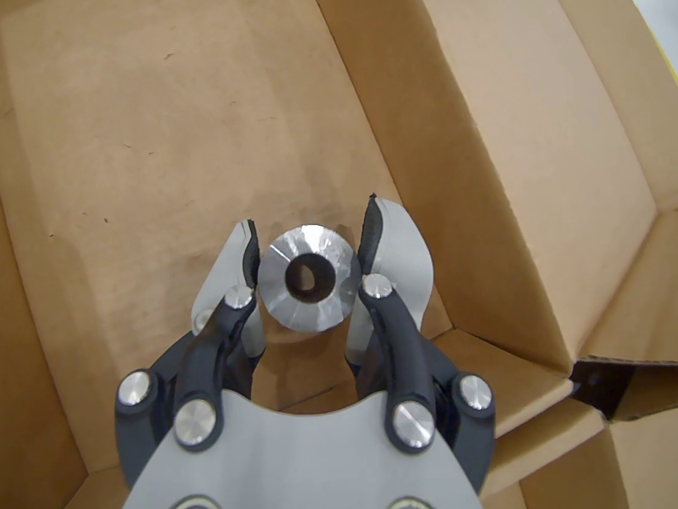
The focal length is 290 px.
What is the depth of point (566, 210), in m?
0.112
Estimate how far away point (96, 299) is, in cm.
14.5
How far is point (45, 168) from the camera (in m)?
0.150
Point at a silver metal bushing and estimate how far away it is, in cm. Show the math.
Location: (278, 292)
Endpoints: (299, 332), (316, 224)
Span in pixels = sqrt((316 - 299)^2 + (332 - 224)^2) = 109 px
True span ≈ 3.9 cm
Depth = focal length * true span / span in pixels = 290 * 3.9 / 109 = 10.4 cm
